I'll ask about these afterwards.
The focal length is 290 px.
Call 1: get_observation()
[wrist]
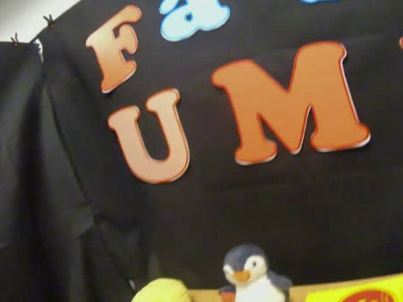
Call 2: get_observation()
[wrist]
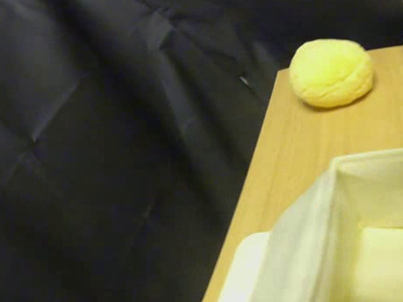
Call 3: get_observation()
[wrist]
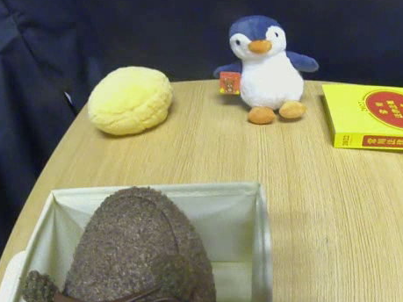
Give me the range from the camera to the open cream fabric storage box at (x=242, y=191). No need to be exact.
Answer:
Close to 21 cm.
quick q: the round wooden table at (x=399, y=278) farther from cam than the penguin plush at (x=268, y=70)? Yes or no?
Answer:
no
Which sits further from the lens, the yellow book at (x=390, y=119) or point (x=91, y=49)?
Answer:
The more distant is point (x=91, y=49).
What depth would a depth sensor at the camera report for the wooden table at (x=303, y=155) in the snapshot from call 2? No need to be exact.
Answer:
Its depth is about 48 cm.
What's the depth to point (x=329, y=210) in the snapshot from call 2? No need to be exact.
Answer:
Its depth is about 20 cm.
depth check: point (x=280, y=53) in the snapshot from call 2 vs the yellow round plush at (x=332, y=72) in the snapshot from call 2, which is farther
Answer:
Point (x=280, y=53) in the snapshot from call 2 is further away.
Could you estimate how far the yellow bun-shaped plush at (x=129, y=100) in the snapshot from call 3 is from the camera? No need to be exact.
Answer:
Roughly 49 cm.
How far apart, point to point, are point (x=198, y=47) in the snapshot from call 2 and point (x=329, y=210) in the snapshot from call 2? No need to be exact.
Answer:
Around 79 cm, point to point.
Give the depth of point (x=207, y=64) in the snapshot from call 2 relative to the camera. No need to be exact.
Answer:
Somewhere near 89 cm.
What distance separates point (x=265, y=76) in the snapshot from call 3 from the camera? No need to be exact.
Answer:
Maybe 49 cm.
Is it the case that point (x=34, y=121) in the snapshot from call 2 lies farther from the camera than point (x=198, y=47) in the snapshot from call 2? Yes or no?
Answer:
no
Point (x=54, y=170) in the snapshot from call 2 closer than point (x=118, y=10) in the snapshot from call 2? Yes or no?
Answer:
yes
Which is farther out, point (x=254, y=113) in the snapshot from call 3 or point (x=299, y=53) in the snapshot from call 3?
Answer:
It's point (x=299, y=53) in the snapshot from call 3.
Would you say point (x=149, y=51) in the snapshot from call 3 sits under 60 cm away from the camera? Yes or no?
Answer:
no
